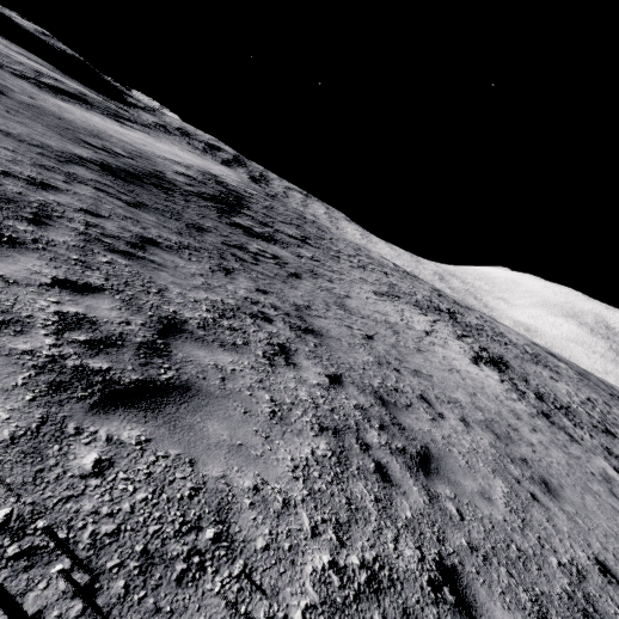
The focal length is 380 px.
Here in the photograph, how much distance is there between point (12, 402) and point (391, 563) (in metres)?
2.99

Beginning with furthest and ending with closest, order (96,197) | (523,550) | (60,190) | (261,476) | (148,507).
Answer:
(96,197)
(60,190)
(523,550)
(261,476)
(148,507)

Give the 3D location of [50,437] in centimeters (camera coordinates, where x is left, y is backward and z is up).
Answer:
(157, -224, -78)

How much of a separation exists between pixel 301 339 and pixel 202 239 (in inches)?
238

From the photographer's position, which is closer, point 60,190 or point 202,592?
point 202,592

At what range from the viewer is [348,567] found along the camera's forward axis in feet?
8.83

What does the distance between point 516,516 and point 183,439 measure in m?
5.20

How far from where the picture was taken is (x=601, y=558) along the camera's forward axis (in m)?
5.81

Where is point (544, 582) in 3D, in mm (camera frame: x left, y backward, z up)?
(-2602, -4190, -3040)

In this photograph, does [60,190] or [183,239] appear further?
[183,239]

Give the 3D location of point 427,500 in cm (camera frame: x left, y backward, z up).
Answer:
(-136, -439, -222)

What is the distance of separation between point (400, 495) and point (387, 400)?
317cm

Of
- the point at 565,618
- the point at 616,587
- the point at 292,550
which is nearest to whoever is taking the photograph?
the point at 292,550

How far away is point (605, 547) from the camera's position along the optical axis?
631 cm

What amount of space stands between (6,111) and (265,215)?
14270mm

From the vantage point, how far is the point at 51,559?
1.66 meters

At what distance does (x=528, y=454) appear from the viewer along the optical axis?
9.24 m

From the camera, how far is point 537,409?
1638 centimetres

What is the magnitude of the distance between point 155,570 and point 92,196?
9.27m

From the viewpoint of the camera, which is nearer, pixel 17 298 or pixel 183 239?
pixel 17 298

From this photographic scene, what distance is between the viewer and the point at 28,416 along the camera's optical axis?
2.29 metres

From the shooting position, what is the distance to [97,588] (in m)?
1.66

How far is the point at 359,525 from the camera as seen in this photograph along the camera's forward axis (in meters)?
3.22
